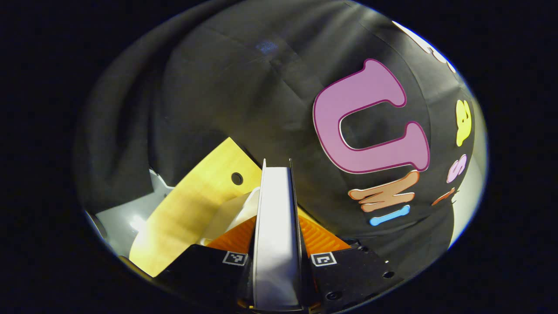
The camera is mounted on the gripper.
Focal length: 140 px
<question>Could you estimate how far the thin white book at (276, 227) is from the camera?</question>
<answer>approx. 0.110 m</answer>
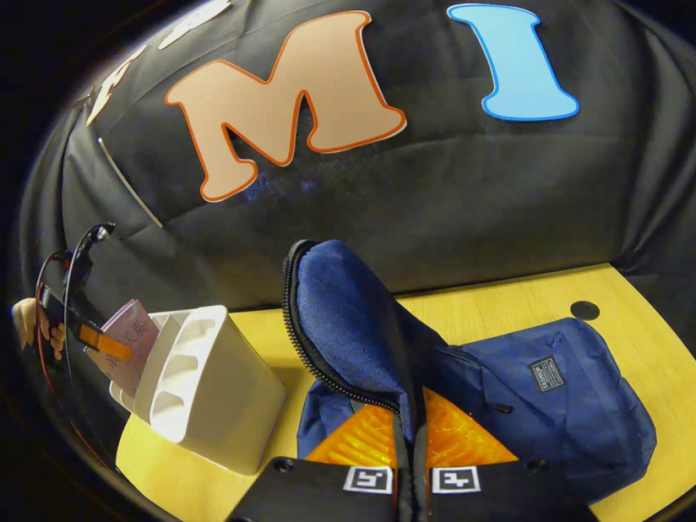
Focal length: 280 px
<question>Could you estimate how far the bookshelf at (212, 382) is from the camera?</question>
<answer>approx. 0.278 m</answer>
